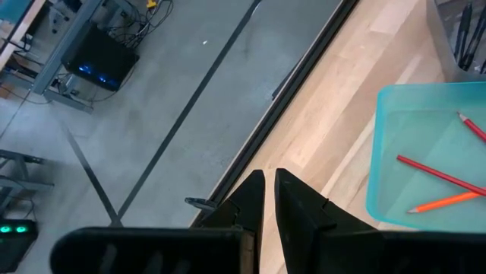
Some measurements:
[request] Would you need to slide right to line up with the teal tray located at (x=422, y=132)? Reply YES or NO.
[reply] YES.
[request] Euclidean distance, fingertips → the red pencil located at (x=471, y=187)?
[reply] 0.354 meters.
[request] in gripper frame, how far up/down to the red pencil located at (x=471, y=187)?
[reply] 0.111 meters down.
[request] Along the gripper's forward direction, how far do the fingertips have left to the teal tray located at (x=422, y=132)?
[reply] 0.253 meters.
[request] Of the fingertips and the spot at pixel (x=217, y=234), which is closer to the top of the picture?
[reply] The fingertips.
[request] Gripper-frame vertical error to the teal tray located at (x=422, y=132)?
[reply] 0.060 meters down.
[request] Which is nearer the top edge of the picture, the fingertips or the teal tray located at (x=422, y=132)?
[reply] The teal tray located at (x=422, y=132).
